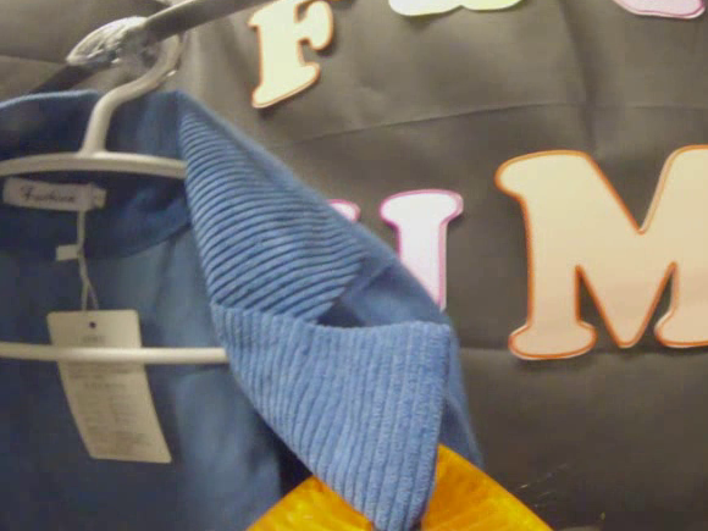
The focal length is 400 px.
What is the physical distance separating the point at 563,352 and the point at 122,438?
493 mm

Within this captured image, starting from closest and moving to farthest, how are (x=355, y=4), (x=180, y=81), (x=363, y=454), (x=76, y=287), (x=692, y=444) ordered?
1. (x=363, y=454)
2. (x=76, y=287)
3. (x=692, y=444)
4. (x=355, y=4)
5. (x=180, y=81)

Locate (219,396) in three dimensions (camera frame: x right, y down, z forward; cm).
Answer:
(-6.5, 6.9, 16.7)

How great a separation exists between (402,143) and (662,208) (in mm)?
391

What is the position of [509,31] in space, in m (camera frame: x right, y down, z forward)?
(0.227, -0.417, 0.466)

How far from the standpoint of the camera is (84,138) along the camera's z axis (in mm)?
138

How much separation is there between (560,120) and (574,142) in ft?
0.136

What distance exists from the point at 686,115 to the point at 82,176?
64.5cm

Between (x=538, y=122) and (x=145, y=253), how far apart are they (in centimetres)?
50.8

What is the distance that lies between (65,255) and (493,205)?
1.601 ft

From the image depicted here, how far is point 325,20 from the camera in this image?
0.621 m

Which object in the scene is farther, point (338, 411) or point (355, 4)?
point (355, 4)

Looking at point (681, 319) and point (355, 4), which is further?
point (355, 4)

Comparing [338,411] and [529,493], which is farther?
[529,493]

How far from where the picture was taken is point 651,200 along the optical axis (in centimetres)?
38.9

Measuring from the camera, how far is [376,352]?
0.115 m

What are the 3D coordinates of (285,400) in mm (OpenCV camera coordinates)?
(-22, 47, 114)

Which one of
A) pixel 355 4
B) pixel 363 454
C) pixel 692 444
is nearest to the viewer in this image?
pixel 363 454

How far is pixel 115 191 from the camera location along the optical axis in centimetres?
15.3

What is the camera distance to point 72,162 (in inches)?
5.27

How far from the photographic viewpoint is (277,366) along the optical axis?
0.119m

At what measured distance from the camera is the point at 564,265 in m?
0.447

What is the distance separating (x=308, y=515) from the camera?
0.084 meters
